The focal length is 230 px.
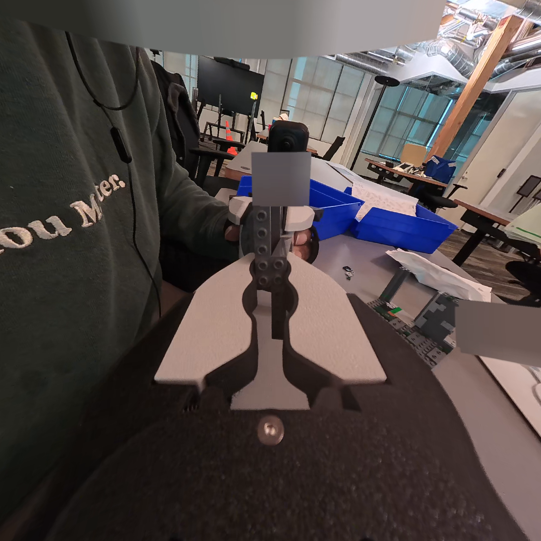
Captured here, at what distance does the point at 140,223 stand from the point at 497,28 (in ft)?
17.79

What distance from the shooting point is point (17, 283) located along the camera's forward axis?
0.389ft

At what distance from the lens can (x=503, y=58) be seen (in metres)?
3.36

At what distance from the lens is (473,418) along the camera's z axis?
26.5cm

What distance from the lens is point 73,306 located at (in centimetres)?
14.7

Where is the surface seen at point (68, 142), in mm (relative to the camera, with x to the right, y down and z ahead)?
(-117, -74, 131)

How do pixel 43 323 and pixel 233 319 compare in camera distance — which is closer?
pixel 233 319

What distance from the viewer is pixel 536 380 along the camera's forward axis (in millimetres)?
337

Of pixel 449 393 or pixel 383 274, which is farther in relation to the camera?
pixel 383 274

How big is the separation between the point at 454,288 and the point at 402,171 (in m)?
3.16

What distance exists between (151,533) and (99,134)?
0.735ft

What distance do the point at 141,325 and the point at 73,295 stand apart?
4.34 inches

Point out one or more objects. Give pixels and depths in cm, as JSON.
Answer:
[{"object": "table", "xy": [366, 263], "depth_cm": 55.1}]

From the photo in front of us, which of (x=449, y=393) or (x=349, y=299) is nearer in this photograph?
(x=349, y=299)

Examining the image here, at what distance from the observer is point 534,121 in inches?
148.15

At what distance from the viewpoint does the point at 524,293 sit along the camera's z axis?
2.61 metres

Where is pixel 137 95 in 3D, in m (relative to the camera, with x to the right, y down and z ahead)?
(-0.127, -0.168, 0.218)

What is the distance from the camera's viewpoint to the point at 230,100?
4.59 meters
